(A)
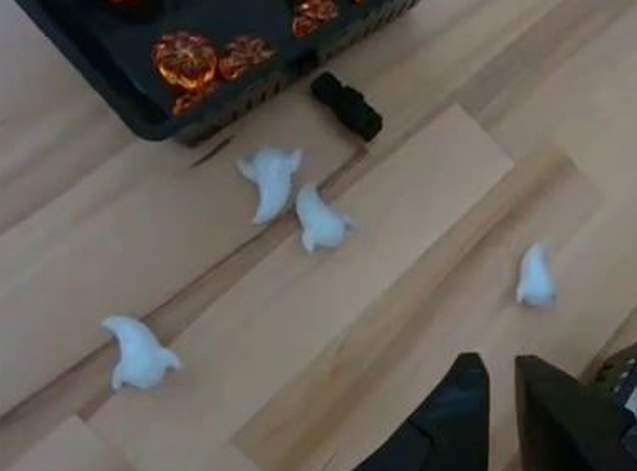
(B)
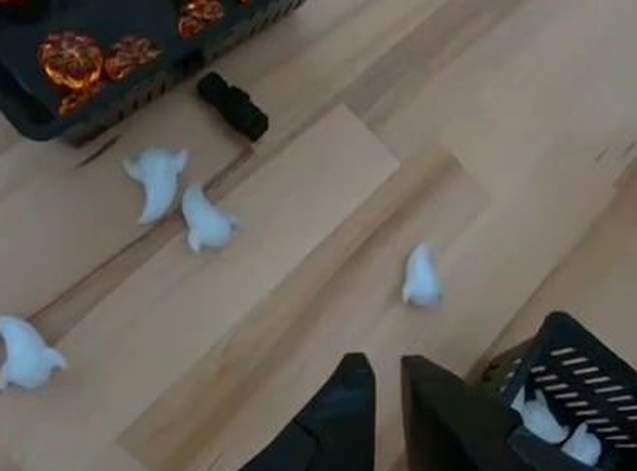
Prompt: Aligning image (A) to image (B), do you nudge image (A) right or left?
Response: Left.

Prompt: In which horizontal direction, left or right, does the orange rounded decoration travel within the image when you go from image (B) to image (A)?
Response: Right.

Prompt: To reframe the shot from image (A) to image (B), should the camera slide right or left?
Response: Right.

